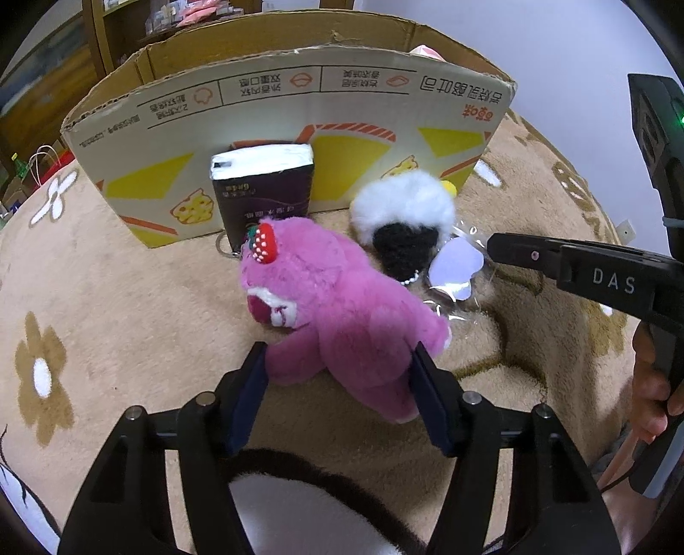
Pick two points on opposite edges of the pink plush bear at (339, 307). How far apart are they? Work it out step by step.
Actual size ≈ 6.2 cm
Edges: (309, 378), (364, 252)
Size in pixels = √((364 − 309)² + (378 − 252)²) = 137 px
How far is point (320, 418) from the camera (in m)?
0.118
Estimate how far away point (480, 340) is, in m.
0.142
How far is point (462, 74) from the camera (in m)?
0.087
